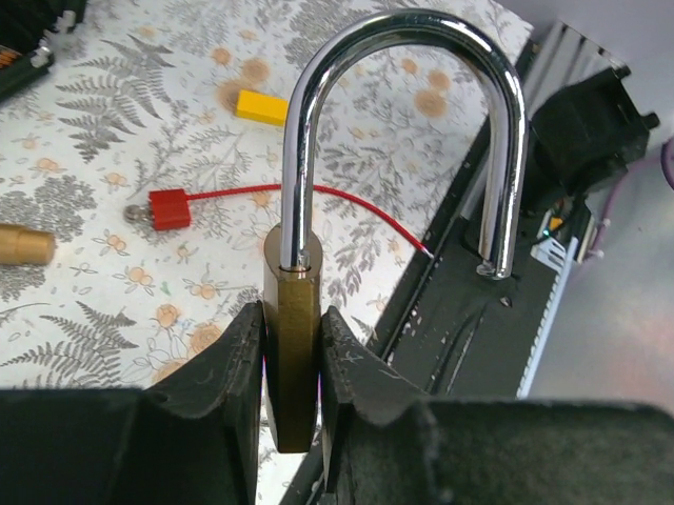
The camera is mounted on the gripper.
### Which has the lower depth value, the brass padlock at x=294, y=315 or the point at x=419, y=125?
The brass padlock at x=294, y=315.

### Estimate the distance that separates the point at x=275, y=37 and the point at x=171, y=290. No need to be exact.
31 cm.

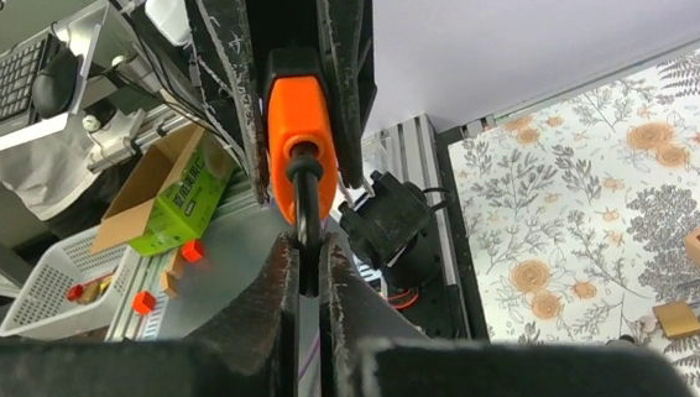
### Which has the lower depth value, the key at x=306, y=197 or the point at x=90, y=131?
The key at x=306, y=197.

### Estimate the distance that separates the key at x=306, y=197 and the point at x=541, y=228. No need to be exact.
52 cm.

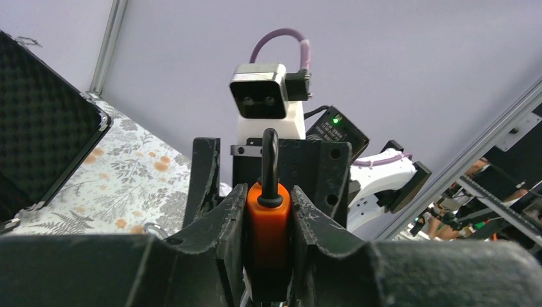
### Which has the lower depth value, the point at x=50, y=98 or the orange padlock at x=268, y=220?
The orange padlock at x=268, y=220.

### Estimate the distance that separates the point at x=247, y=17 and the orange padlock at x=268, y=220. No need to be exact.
74 cm.

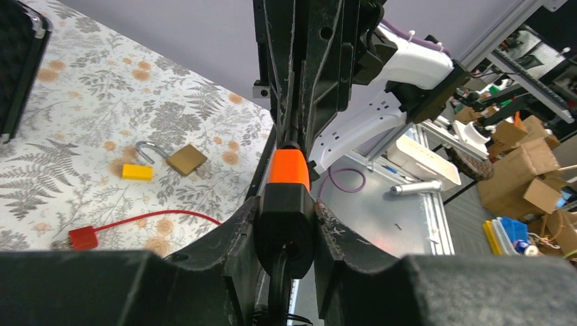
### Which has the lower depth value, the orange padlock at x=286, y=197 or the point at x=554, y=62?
The orange padlock at x=286, y=197.

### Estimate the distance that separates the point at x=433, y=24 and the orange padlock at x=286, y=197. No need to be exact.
71 cm.

